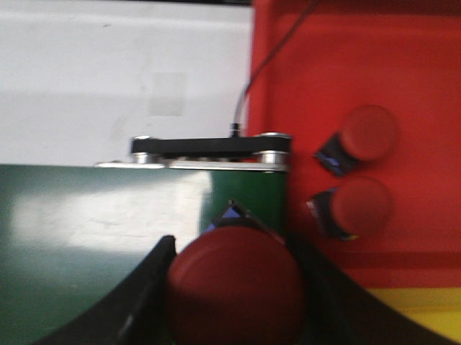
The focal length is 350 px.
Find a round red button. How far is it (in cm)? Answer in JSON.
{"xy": [233, 287], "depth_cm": 8.1}
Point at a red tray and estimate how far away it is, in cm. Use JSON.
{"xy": [432, 71], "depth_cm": 32.1}
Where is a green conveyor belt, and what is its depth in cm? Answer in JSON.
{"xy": [86, 244], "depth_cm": 22.5}
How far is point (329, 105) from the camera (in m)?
0.316
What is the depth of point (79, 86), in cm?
32.0
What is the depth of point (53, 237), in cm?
22.6
